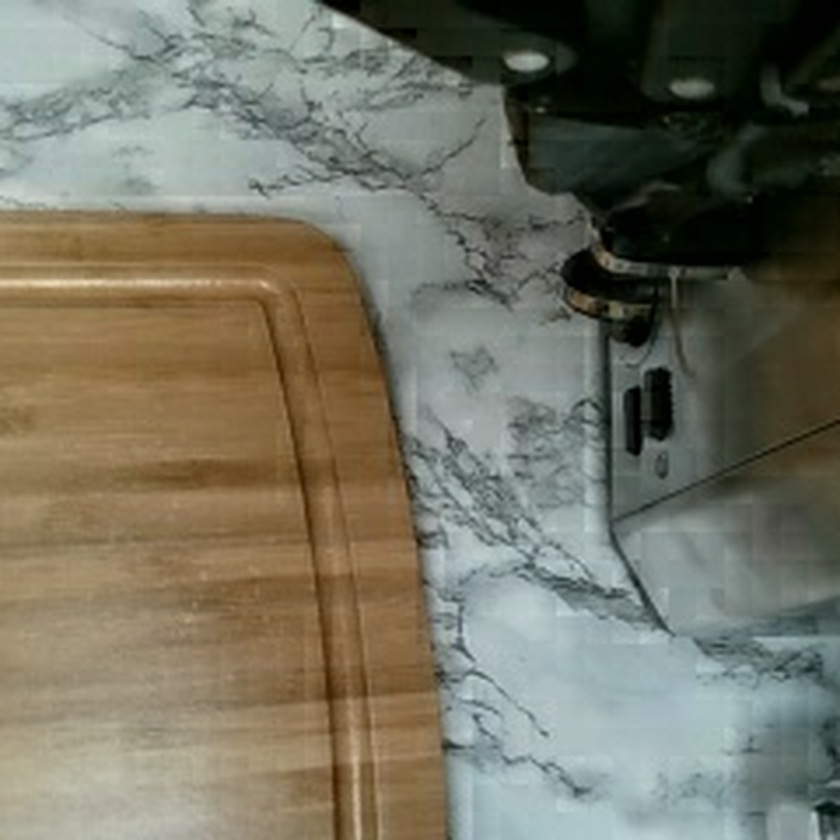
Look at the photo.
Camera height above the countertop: 11 inches.
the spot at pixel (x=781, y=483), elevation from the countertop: 4 inches.
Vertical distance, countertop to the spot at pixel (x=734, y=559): 3 inches.
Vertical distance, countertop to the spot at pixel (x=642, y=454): 2 inches.
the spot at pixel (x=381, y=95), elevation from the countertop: 0 inches.
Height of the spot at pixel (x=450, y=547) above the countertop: 0 inches.
